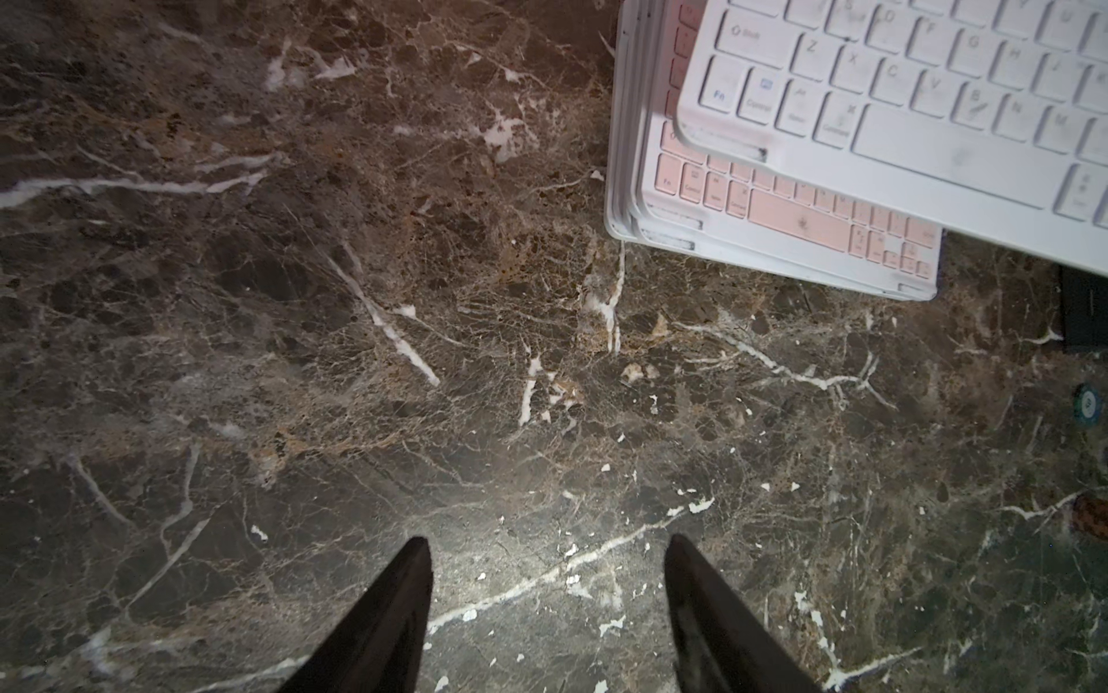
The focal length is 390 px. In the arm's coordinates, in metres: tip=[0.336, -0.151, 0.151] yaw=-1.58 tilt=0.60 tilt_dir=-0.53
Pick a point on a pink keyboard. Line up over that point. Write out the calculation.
Pink keyboard: pixel (797, 221)
Spot straight below the gripper: (469, 441)
Gap right in the image ~ 0.193 m
Gap up in the image ~ 0.124 m
Image right, in the arm's axes = (cos(yaw), sin(yaw)) = (cos(-1.58), sin(-1.58)) = (-0.009, -1.000)
Image up, in the arm's axes = (-sin(yaw), cos(yaw)) = (1.000, -0.009)
Move = gap right * image right + gap up * image up = 0.193 * (-0.009, -1.000) + 0.124 * (1.000, -0.009) = (0.122, -0.194) m
New position = tip + move = (0.336, -0.151) + (0.122, -0.194) = (0.458, -0.345) m
Length of the move = sqrt(0.122**2 + (-0.194)**2) = 0.229 m
Lined up before the move (within 0.02 m)? 0.229 >= 0.02, so no
